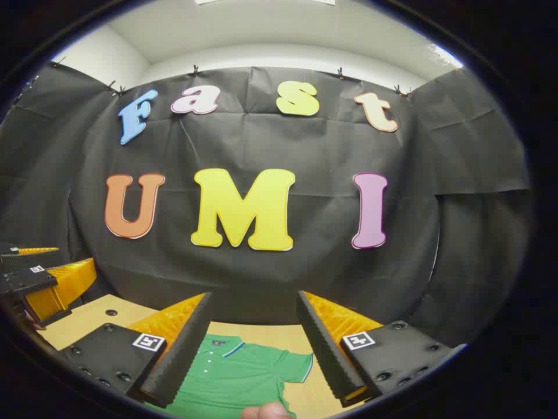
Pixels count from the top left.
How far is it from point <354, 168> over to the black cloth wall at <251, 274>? Approximately 57.8 cm.
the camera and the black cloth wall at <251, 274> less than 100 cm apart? Yes.
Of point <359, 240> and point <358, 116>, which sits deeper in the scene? Point <358, 116>.
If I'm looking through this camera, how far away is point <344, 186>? Approximately 65.2 cm.
